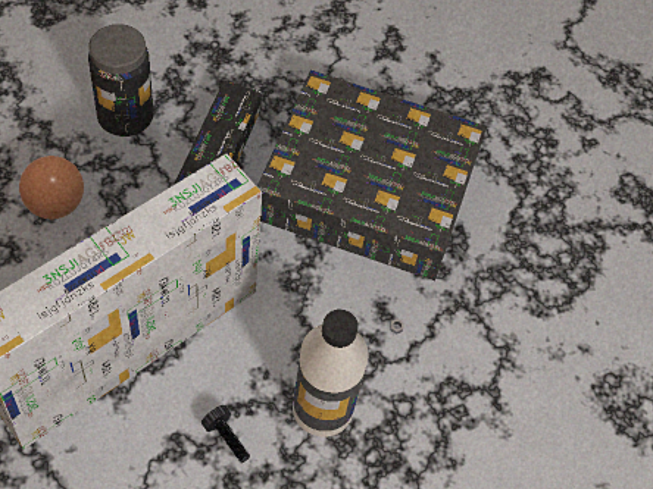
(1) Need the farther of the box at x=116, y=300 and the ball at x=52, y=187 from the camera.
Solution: The ball sits farther back.
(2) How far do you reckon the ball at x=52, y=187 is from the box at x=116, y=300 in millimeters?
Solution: roughly 228 millimeters
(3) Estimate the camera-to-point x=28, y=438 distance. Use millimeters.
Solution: It's 1043 millimeters away.
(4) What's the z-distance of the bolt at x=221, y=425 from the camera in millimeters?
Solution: It's 1064 millimeters away.
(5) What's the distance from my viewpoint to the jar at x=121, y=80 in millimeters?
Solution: Estimated at 1152 millimeters.
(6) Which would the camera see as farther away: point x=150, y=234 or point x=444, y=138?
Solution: Point x=444, y=138 is farther.
